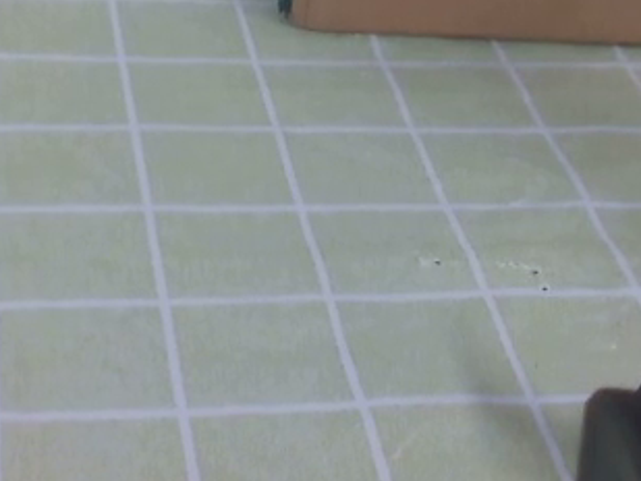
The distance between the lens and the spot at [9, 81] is 42.7 cm.
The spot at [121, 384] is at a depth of 33.7 cm.
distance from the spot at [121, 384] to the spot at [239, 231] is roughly 7.3 cm
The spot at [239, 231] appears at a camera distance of 39.0 cm.
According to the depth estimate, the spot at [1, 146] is 40.2 cm from the camera.
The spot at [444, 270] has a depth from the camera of 39.2 cm.
